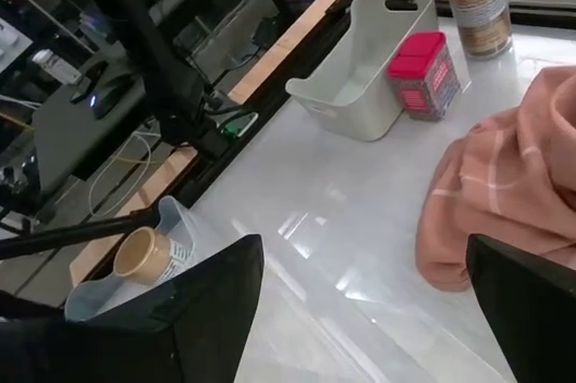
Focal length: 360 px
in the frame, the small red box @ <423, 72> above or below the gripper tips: above
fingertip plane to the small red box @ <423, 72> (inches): 11.6
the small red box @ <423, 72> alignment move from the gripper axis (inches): 3.1 right and 1.6 up
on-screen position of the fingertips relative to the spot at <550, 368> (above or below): above
